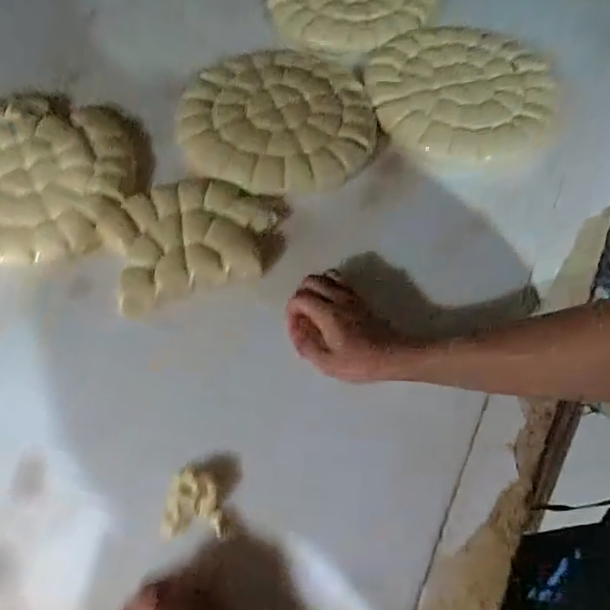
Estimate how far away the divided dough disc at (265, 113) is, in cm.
72.7
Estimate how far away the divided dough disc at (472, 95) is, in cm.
74.8
